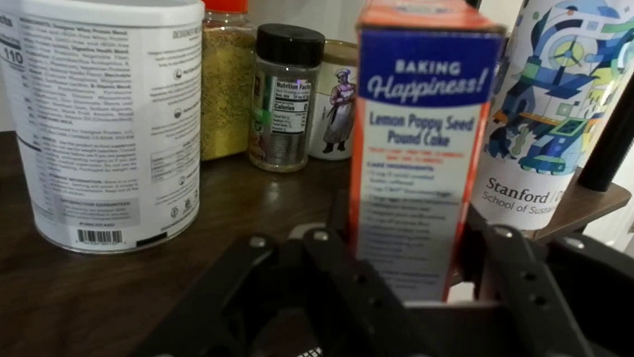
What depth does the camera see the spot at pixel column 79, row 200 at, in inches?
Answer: 8.8 in.
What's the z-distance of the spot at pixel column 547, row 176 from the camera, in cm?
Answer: 28.7 cm.
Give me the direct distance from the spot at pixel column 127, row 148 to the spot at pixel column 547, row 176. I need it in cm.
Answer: 27.4 cm.
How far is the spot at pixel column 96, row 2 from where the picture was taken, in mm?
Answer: 185 mm.
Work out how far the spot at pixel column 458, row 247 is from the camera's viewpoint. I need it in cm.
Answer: 13.6 cm.
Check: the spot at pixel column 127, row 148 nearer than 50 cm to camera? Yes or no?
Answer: Yes.
